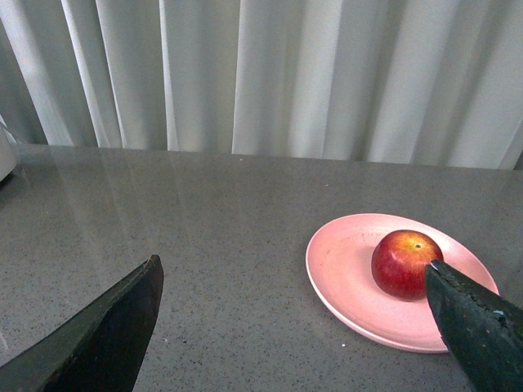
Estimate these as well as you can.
Should the camera swing right or left to carry the plate at (340, 248) away from the centre of the view?
[A] left [B] right
[A]
Taking max over x of the image's centre point and the apple, which would be picked, the centre or the object?
[A] the object [B] the centre
[A]
Was the camera aimed too far left to have the apple centred?
[A] yes [B] no
[A]
Suppose the image is cut in two down the middle and only the left piece is saved. Is the part of the plate at (340, 248) in the saved piece?
[A] yes [B] no
[B]
